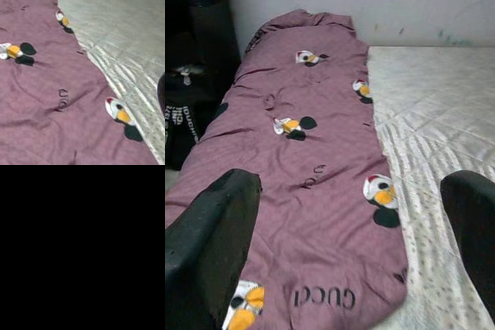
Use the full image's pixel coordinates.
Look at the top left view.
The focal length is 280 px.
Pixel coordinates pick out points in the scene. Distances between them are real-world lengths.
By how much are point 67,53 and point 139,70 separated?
9.77 inches

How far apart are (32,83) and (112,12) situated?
725mm

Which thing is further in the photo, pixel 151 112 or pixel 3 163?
pixel 151 112

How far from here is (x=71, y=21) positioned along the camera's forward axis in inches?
42.68

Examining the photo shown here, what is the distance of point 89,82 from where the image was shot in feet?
2.458

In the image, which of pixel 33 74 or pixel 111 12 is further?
pixel 111 12

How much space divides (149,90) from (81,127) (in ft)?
1.027

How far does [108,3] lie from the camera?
138.8 centimetres

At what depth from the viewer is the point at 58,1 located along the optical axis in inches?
48.00

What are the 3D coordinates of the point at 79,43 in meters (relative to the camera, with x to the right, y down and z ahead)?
(-0.014, -0.134, 0.963)

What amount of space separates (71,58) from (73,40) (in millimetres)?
132

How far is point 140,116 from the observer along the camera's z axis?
75.0cm

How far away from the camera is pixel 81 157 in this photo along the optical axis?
0.498 meters

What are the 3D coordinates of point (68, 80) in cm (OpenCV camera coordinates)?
(-3.8, -0.6, 73.4)

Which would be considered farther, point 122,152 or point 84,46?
point 84,46

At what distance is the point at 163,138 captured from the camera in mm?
707

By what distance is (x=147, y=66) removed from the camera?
38.26 inches
